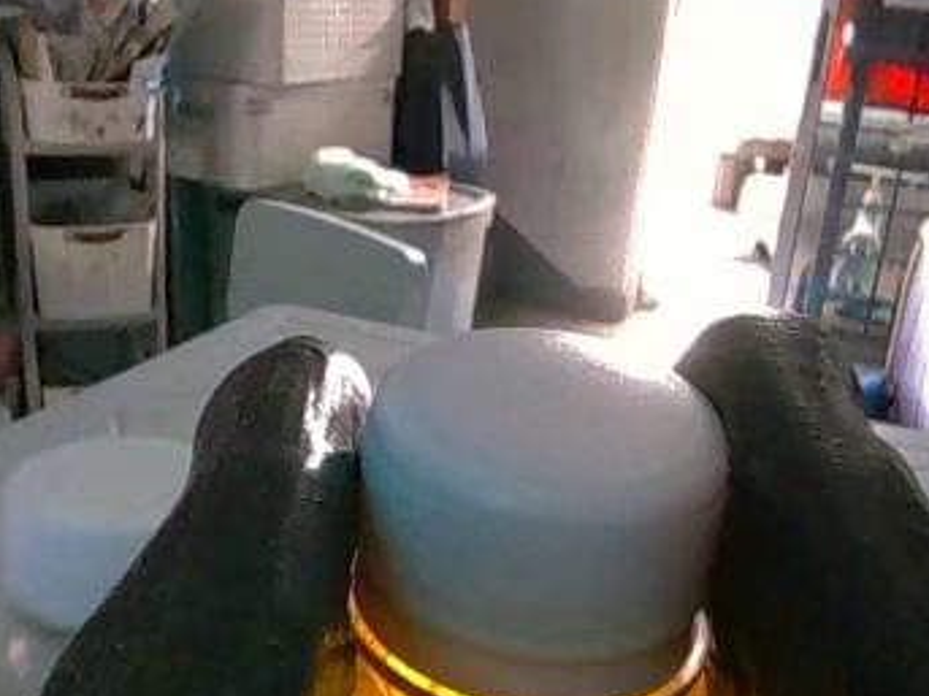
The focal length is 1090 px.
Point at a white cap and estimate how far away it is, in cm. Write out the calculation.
Pixel: (543, 477)
Edge pixels: (366, 494), (709, 543)
Size in pixels = sqrt((709 - 366)**2 + (543 - 494)**2) = 346 px
Real size ~ 2.5 cm
Depth = focal length * real size / size in pixels = 1090 * 2.5 / 346 = 7.9 cm
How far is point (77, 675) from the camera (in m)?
0.061
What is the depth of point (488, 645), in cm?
7.8
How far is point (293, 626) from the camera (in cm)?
6.3
